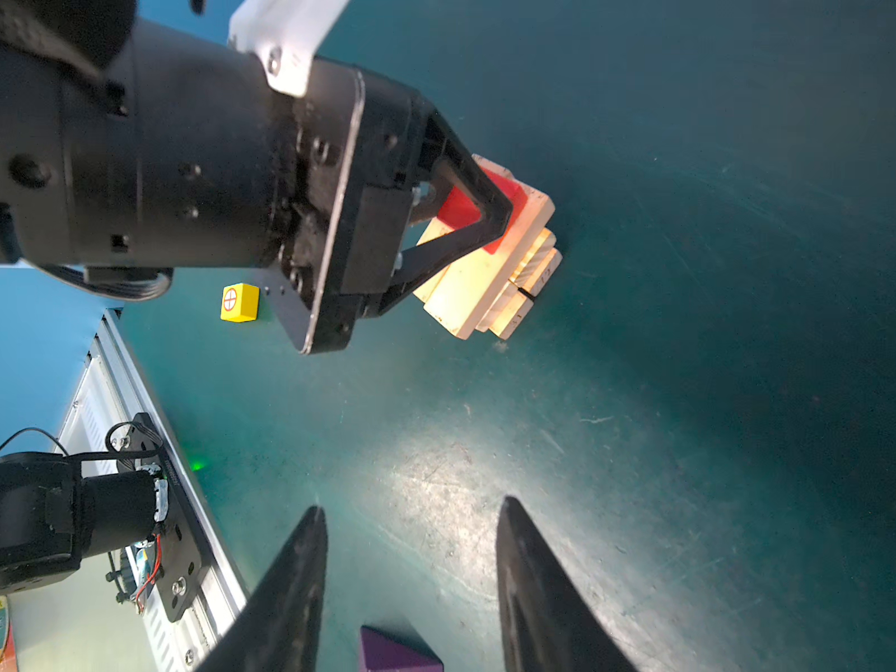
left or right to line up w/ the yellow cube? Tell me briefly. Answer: Left, I think.
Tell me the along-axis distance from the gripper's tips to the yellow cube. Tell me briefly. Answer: Still 25.0 centimeters.
